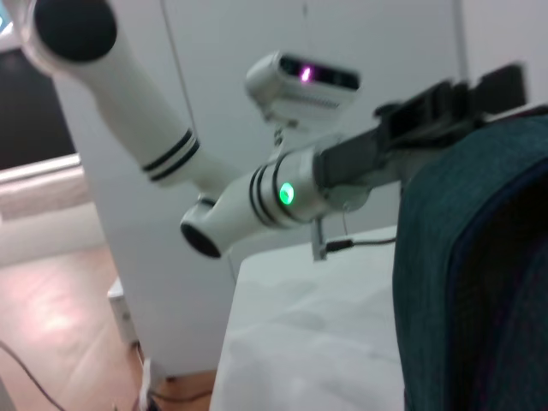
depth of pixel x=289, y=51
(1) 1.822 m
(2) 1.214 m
(2) 1.214 m
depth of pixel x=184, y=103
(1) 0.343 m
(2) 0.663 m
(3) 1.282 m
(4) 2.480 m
(3) 1.282 m
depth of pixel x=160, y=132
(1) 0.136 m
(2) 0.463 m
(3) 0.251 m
(2) 0.463 m
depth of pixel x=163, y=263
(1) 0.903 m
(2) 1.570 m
(2) 1.570 m
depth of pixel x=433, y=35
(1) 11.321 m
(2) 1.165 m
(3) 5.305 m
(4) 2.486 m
(2) 1.165 m
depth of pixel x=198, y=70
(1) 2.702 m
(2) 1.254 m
(2) 1.254 m
